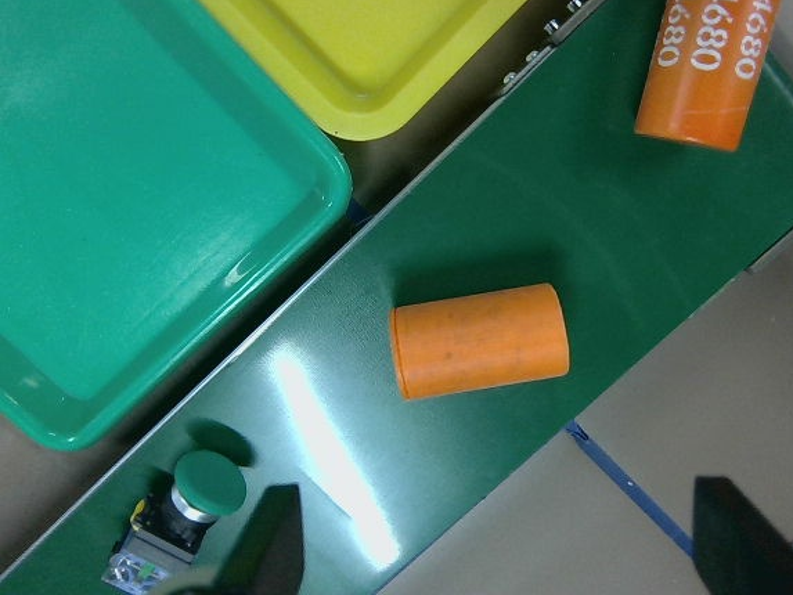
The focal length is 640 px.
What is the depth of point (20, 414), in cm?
37.2
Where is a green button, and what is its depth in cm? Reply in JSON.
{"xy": [211, 483], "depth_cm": 33.2}
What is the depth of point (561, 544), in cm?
43.9
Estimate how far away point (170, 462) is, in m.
0.339
